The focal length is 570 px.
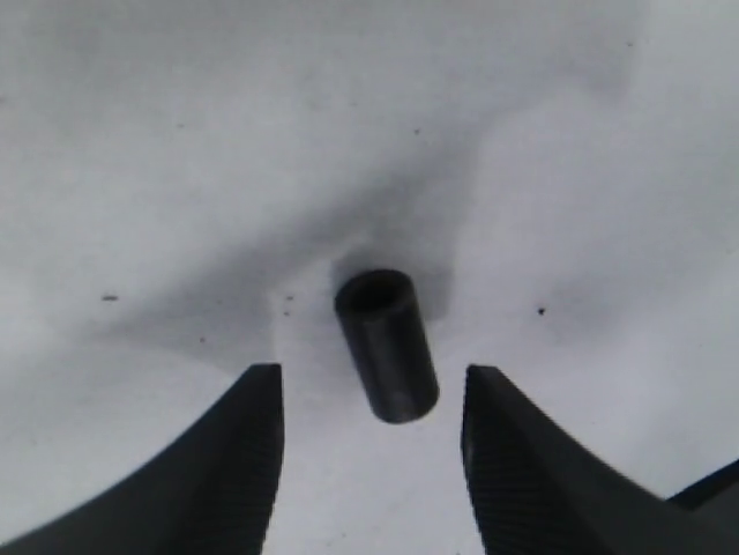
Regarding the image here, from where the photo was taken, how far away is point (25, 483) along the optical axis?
0.131m

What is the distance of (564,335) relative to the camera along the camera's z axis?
0.548ft

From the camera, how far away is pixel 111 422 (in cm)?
13.0

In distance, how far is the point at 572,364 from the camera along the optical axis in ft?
0.573

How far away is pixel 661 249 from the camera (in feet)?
0.533

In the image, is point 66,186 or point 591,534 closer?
point 591,534

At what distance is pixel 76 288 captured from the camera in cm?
11.3

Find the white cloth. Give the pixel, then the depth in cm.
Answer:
(173, 139), 10.5 cm

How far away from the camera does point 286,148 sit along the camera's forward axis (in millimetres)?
113

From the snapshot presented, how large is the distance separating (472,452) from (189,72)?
0.287ft

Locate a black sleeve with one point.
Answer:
(386, 345)

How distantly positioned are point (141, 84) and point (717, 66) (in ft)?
0.424

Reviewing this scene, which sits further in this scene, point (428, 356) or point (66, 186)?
point (428, 356)

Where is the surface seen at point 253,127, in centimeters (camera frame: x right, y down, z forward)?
(-2.2, -2.4, 10.9)

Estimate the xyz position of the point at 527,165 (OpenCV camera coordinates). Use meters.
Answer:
(0.037, -0.020, 0.134)

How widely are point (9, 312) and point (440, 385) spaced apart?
4.14 inches

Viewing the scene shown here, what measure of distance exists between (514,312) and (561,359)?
29mm

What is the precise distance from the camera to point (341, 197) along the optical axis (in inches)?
4.80

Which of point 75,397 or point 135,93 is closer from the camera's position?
point 135,93
